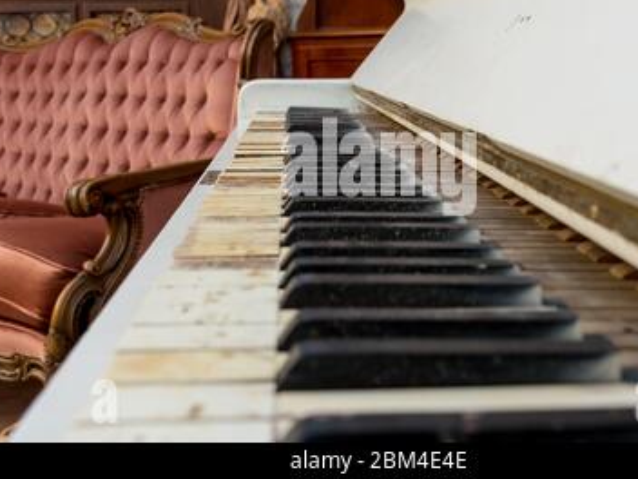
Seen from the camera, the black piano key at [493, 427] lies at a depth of 11 in.
